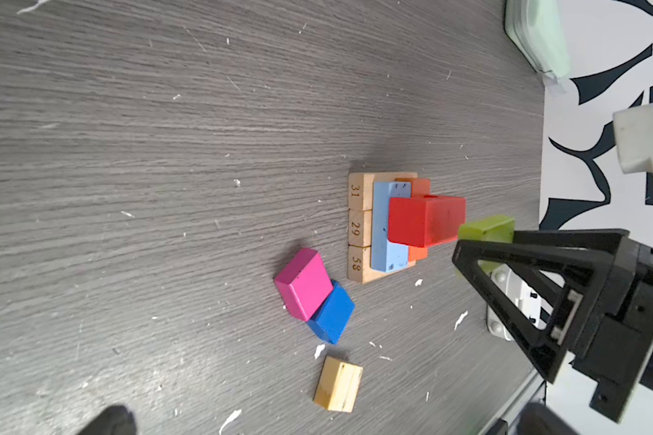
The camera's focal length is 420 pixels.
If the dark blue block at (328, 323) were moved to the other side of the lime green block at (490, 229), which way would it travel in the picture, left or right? Right.
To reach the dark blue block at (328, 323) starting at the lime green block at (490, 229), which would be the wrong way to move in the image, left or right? Right.
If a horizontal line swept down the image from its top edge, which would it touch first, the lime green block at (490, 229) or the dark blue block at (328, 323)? The lime green block.
